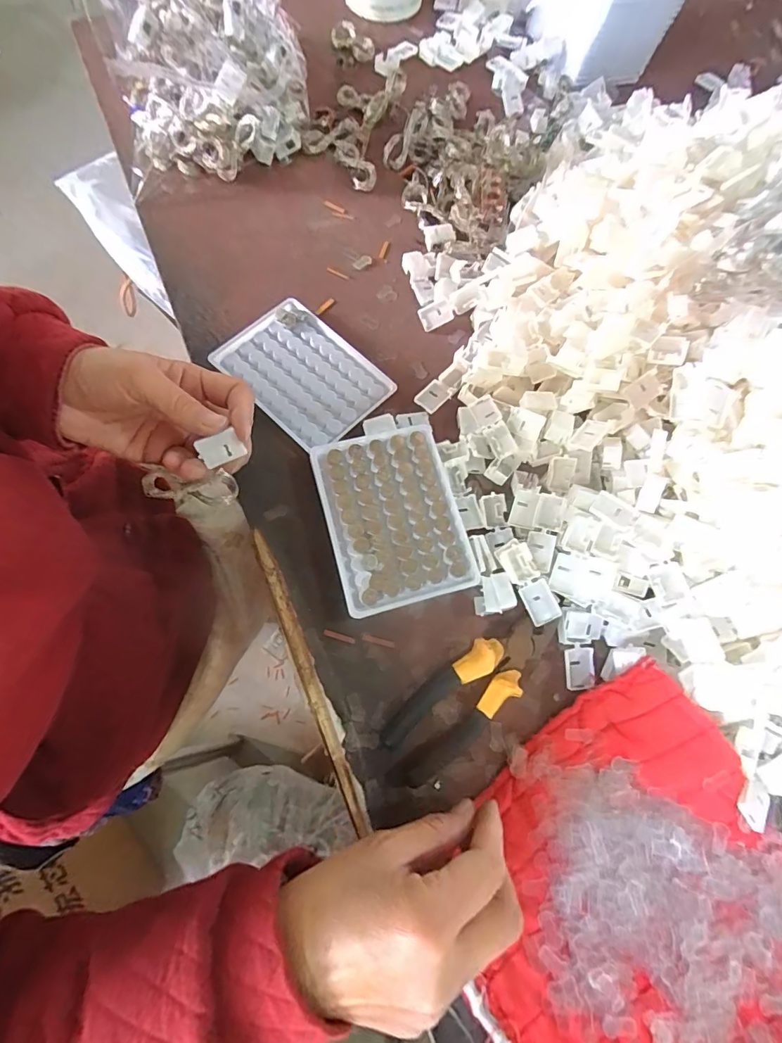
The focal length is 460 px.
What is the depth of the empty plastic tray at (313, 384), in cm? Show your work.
Edge pixels: (249, 325), (357, 426)
Real span ~ 12.3 cm
Span in the image = sqrt((357 - 249)**2 + (426 - 325)**2) = 148 px
Depth = focal length * real span / span in the image = 460 * 12.3 / 148 = 38.2 cm
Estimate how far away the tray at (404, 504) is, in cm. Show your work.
Edge pixels: (367, 422), (418, 603)
Real span ~ 13.8 cm
Span in the image = sqrt((418 - 367)**2 + (603 - 422)**2) = 188 px
Depth = focal length * real span / span in the image = 460 * 13.8 / 188 = 33.8 cm
